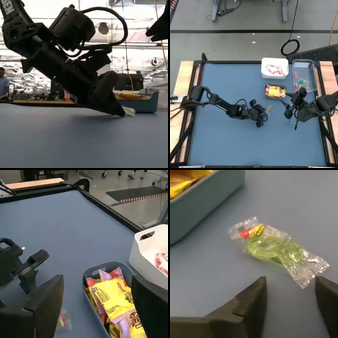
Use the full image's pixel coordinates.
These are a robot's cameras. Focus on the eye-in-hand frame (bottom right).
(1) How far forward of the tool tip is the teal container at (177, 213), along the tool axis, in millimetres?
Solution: 25 millimetres
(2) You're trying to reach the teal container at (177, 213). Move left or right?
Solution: left
